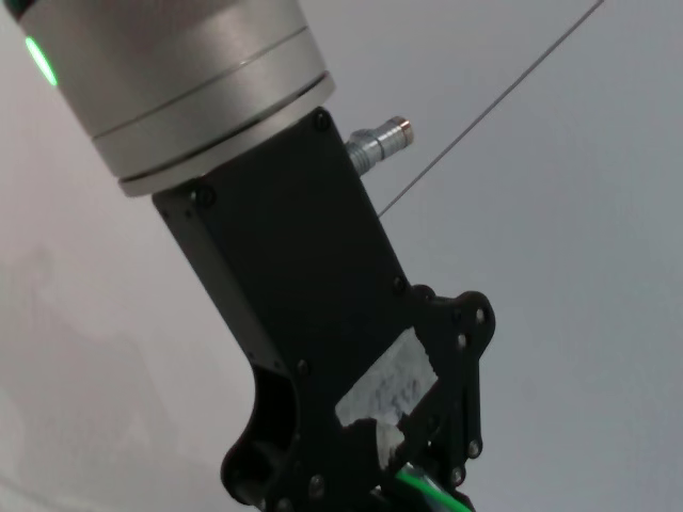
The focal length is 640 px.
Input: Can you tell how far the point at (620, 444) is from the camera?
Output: 0.41 meters
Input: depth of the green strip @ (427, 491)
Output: 0.20 meters
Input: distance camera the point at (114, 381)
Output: 0.34 meters
